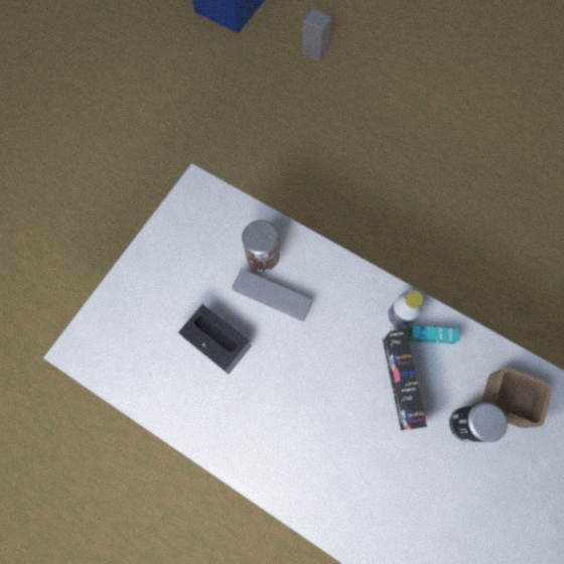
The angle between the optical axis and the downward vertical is 18 deg.
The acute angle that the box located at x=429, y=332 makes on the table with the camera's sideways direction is 5 deg.
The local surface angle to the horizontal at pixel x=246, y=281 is 0 deg.
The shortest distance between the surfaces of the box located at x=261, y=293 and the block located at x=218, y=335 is 68 millimetres.
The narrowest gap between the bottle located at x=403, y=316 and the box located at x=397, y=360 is 18 millimetres.
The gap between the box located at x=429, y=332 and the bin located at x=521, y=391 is 90 millimetres.
